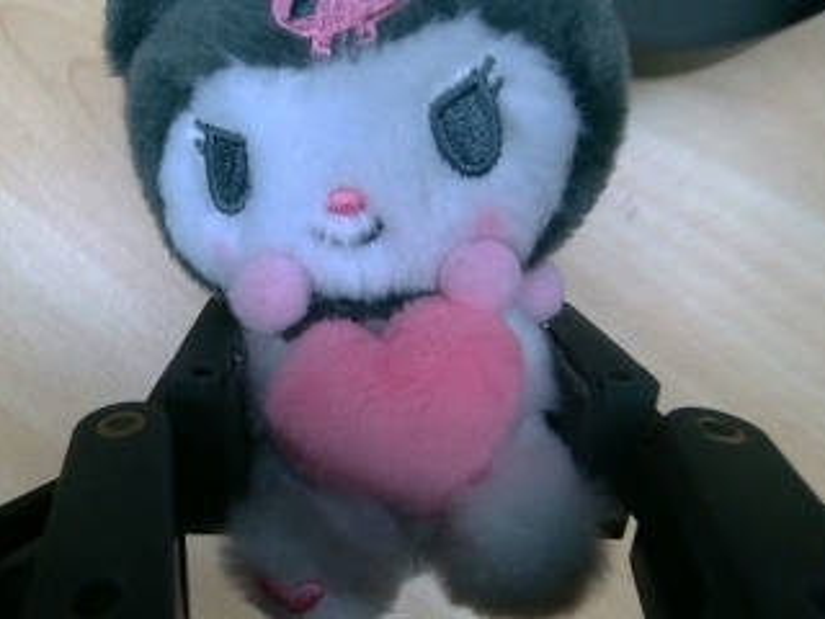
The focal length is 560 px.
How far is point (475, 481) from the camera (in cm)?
7.2
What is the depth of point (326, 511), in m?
0.074
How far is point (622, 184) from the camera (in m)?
0.179
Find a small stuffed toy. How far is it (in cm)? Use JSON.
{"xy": [372, 137], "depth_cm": 7.1}
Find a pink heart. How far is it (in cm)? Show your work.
Location: (393, 406)
Edges: (288, 359), (506, 430)
Size in pixels = √((506 - 288)² + (430 - 359)²) = 229 px
Actual size ≈ 3.0 cm
Depth = focal length · actual size / size in pixels = 560 · 3.0 / 229 = 7.3 cm
